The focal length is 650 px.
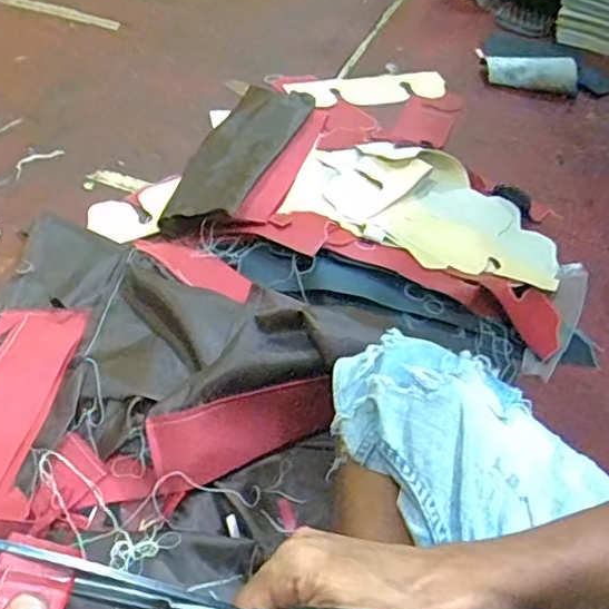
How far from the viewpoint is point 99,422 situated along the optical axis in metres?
0.661

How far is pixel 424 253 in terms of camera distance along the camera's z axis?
90.9 centimetres

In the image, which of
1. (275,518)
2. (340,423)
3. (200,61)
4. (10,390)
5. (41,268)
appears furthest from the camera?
(200,61)

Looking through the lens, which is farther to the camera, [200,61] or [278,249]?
[200,61]

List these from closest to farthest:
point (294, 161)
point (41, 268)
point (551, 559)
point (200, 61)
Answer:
1. point (551, 559)
2. point (41, 268)
3. point (294, 161)
4. point (200, 61)

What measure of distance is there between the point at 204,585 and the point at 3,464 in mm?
236

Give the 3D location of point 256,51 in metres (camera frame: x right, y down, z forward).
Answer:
(-0.116, -0.615, 1.582)

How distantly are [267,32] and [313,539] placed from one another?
1.535m

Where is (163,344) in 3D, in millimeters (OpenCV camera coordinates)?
(-158, 45, 724)

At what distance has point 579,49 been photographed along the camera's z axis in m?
1.656

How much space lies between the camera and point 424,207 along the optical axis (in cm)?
101.9

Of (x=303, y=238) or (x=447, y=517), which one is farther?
(x=303, y=238)

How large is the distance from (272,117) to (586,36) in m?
0.966

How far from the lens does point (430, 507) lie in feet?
1.491

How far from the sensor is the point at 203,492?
1.995ft

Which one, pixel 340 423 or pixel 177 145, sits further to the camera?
pixel 177 145

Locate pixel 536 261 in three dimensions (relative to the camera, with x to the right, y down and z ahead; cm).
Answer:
(34.8, -6.5, 98.3)

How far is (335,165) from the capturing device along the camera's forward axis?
1.073 m

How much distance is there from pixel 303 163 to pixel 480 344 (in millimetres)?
429

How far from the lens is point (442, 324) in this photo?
834 mm

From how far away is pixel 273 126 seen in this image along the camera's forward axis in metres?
1.088

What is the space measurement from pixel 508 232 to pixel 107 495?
0.709 meters

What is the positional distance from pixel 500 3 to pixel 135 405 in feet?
5.064
